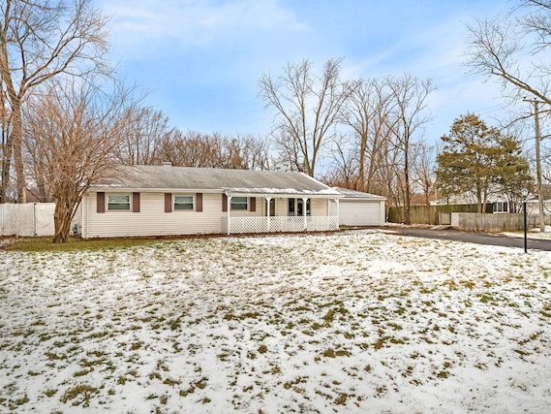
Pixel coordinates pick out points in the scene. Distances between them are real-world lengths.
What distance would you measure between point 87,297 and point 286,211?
1337 cm

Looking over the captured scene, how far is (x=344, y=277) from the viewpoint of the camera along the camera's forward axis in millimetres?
7215

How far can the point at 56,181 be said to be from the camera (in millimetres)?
11755

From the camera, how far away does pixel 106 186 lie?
1425 centimetres

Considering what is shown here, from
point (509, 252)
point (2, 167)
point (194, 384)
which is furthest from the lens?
point (2, 167)

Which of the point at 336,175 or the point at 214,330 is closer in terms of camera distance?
the point at 214,330

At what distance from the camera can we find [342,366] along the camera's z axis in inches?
141

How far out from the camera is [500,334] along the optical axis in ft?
14.4

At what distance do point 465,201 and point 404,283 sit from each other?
32.0m

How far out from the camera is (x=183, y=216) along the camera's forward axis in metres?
16.3

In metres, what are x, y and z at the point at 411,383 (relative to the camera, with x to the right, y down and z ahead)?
(1.34, 1.74, 3.28)

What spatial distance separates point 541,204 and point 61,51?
87.8ft

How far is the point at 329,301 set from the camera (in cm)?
561

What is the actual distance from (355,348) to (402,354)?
0.53m

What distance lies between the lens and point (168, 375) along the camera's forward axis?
11.1 feet

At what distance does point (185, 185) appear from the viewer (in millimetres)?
16253

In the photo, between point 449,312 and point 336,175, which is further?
point 336,175

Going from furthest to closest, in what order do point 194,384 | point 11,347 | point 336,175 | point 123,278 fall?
point 336,175 > point 123,278 > point 11,347 > point 194,384

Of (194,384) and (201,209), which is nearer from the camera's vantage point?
(194,384)

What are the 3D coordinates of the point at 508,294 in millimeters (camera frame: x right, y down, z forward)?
(4215, 1572, 5950)

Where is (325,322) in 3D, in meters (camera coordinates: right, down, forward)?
(0.71, 1.62, 4.72)

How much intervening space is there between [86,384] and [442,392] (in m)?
3.36

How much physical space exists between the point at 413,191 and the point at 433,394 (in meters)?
35.4
